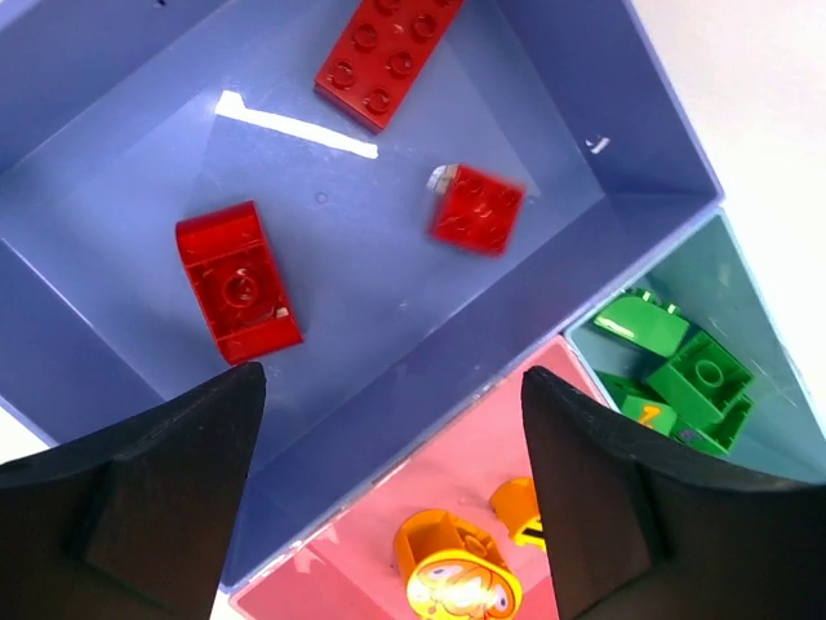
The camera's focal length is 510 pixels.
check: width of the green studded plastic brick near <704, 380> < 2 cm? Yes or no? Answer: No
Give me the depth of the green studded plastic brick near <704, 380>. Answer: 9.0 in
